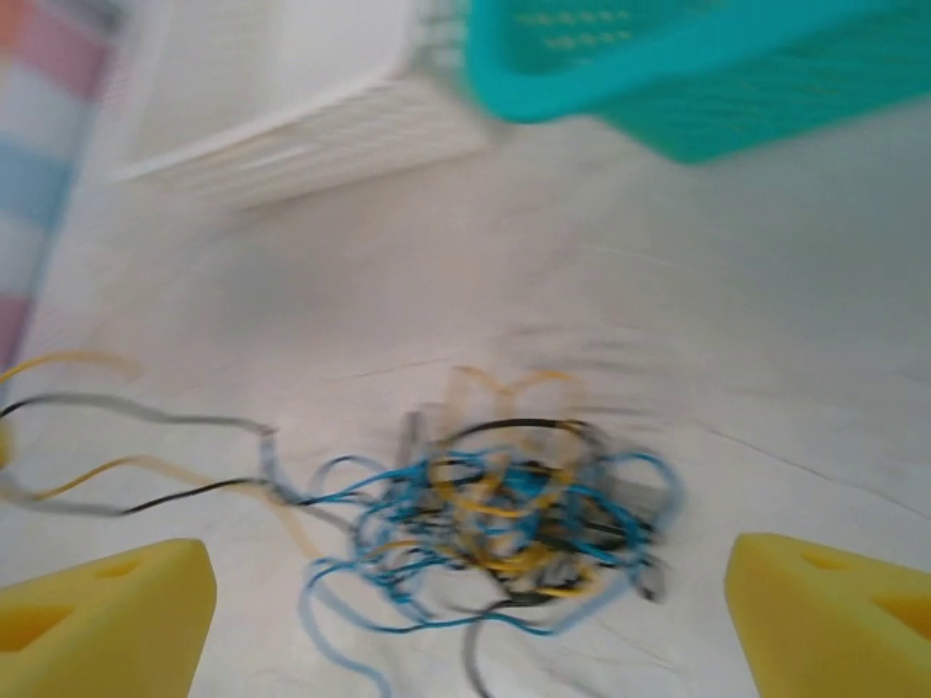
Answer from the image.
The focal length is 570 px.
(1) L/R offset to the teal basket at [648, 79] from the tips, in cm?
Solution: right: 4.3 centimeters
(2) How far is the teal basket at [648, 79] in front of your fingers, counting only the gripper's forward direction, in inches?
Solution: ~3.3 inches
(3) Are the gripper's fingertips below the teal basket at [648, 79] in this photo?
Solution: yes
